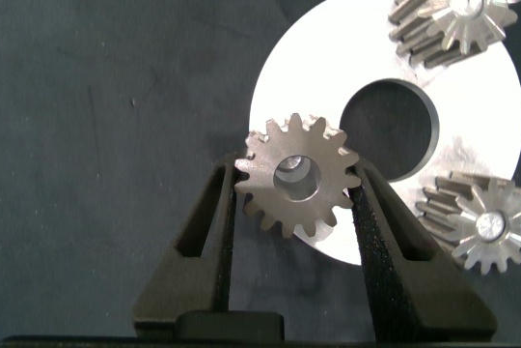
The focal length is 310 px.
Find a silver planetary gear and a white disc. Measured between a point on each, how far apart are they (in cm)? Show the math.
Silver planetary gear: pixel (283, 160), depth: about 10.2 cm
White disc: pixel (333, 56), depth: about 15.1 cm
Difference in the image plane: about 5.9 cm
Depth difference = 15.1 - 10.2 = 4.9 cm
Total distance = sqrt(difference in the image plane^2 + depth difference^2) = sqrt(5.9^2 + 4.9^2) = 7.7 cm
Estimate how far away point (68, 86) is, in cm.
15.0
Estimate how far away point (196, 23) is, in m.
0.15
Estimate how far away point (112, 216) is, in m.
0.16
